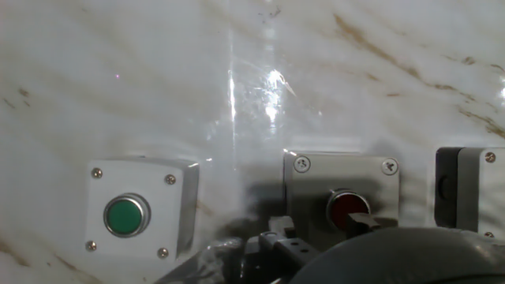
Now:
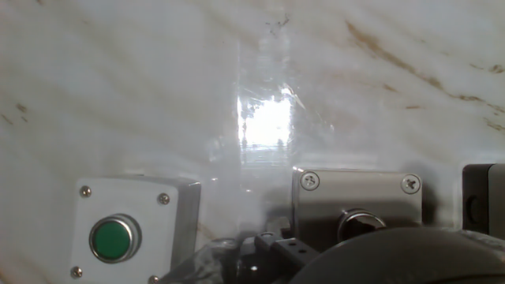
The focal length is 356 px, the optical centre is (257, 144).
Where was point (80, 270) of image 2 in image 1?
[93, 244]
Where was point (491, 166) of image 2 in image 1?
[460, 150]
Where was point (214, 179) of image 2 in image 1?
[208, 160]
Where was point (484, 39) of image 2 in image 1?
[459, 33]
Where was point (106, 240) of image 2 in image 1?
[119, 216]
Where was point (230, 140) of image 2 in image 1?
[224, 124]
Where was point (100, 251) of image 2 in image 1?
[114, 226]
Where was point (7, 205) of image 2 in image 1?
[13, 185]
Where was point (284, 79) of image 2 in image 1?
[275, 67]
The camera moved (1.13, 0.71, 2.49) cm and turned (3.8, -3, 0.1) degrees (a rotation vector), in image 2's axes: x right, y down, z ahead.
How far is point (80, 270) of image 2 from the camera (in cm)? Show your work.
In image 1: (93, 244)
Lens distortion: small
With the camera's turn undone = (93, 244) rotated by (-3.8, 3, -0.1) degrees = (112, 268)
Parallax in x = 112 - 80 = 32 px
Pixels from centre = 112 - 257 = -145 px
Depth = (focal length * move right - pixels from centre * move ahead) / parallax = (356 * 1.13 - (-145) * 2.49) / 32 = (402.28 - (-361.05)) / 32 = 763.33 / 32 = 23.9 cm
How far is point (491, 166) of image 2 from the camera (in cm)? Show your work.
In image 1: (460, 150)
Lens distortion: small
With the camera's turn undone = (460, 150) rotated by (-3.8, 3, -0.1) degrees = (486, 174)
Parallax in y = 174 - 166 = 8 px, too small to triangulate
Estimated depth ≈ 25.9 cm
